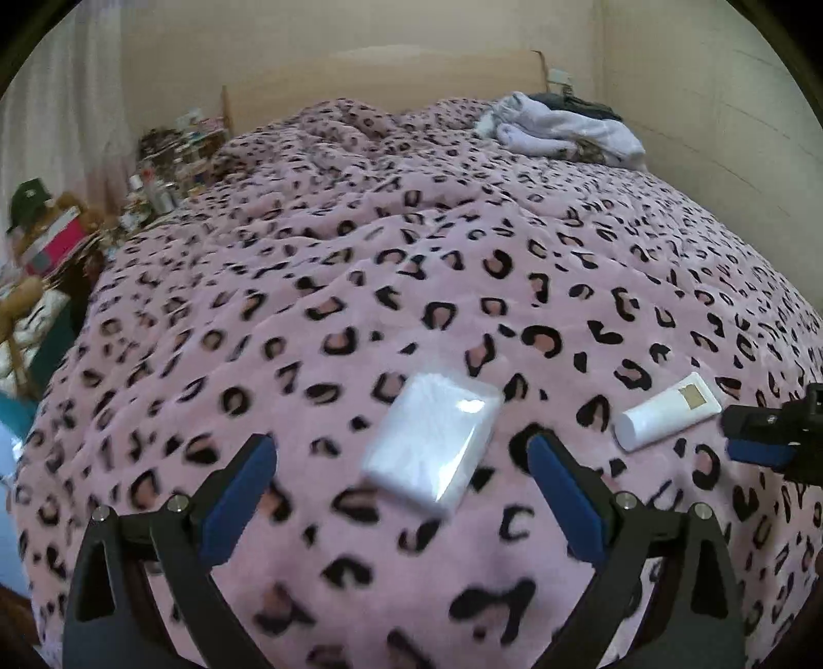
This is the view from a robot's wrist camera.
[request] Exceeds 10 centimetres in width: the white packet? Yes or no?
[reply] no
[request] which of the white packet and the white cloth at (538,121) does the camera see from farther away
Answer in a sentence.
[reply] Measured from the camera, the farther of the white packet and the white cloth at (538,121) is the white cloth.
